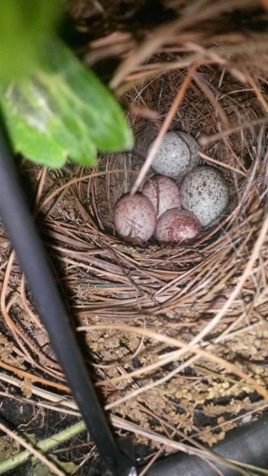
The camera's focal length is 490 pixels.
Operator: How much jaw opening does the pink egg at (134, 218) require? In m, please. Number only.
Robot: 0.015
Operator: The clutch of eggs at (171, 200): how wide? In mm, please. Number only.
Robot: 37
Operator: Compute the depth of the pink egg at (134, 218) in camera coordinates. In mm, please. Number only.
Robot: 170
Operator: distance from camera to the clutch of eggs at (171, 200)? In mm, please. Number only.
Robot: 183
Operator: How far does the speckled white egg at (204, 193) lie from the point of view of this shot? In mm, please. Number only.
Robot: 171
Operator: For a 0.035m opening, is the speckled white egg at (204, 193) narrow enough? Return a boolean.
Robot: True
